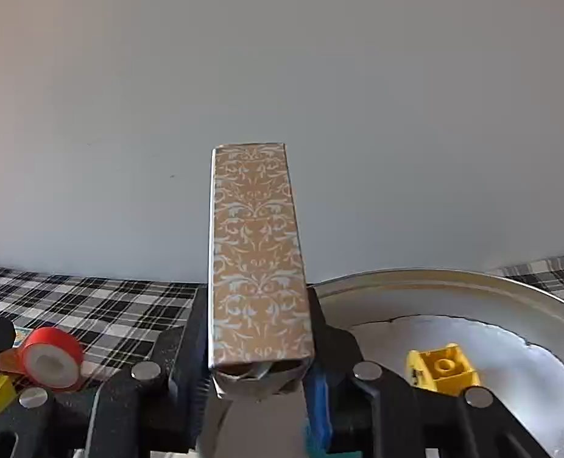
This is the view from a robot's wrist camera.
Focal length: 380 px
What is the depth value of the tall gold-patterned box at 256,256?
Its depth is about 9.6 centimeters.
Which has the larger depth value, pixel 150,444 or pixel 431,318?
Probably pixel 431,318.
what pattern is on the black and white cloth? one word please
plaid
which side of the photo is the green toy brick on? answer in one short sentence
the toy brick is on the right, but it's yellow, not green.
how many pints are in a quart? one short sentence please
there are 2 pints in a quart.
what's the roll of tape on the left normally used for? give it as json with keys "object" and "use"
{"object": "roll of tape", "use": "sticking or sealing things together"}
